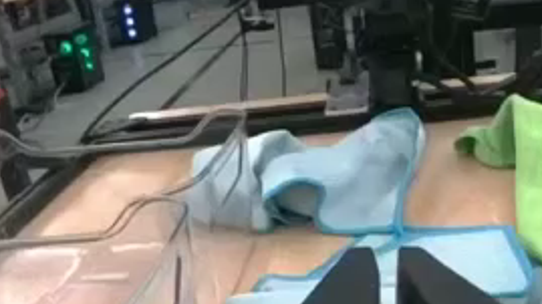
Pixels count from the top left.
<question>What's the depth to point column 522, row 226? Tell me briefly.</question>
<answer>About 0.446 m.</answer>
<question>Find the depth of point column 111, row 226. Answer in a sentence.</question>
<answer>Its depth is about 0.605 m.</answer>
<question>point column 287, row 147 further from lens than point column 31, row 79</question>
<answer>nope</answer>
<question>Tell me the distance from the viewpoint to point column 252, row 141. Answer in a sentence.</question>
<answer>The depth is 0.574 m.</answer>
<question>Work out how much farther point column 117, row 5 lies from the camera than point column 218, row 188 does. Answer in a sentence.</question>
<answer>It's 4.678 m deeper.</answer>
<question>How much is the distance from point column 287, row 147 to point column 252, row 141? Tell me briefly.</question>
<answer>About 0.036 m, straight-line.</answer>
